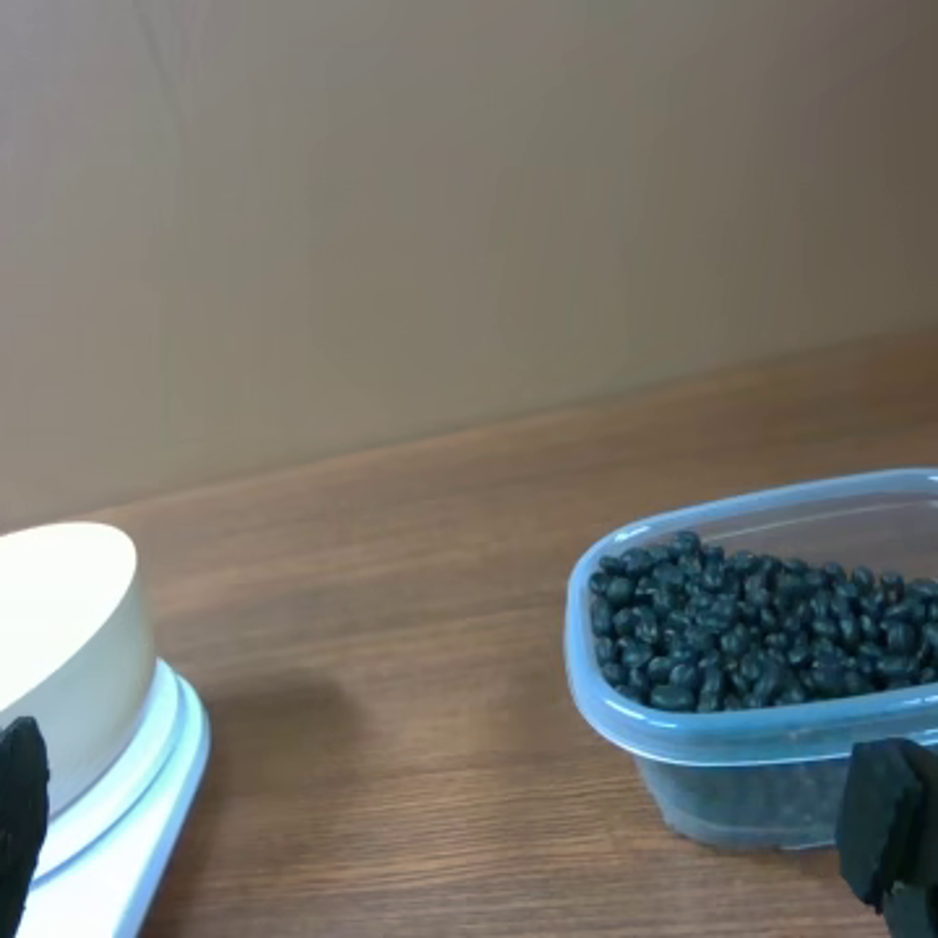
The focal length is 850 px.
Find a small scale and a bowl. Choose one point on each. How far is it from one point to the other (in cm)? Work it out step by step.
Small scale: pixel (110, 837), depth ≈ 32.2 cm
Bowl: pixel (746, 767), depth ≈ 23.2 cm
Gap in the image plane ≈ 22.1 cm
Depth gap = 32.2 − 23.2 = 9.0 cm
Total distance = √(gap in the image plane² + depth gap²) = √(22.1² + 9.0²) = 23.9 cm
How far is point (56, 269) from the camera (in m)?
0.612
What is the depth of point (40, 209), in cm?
59.3
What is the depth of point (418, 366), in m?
0.624
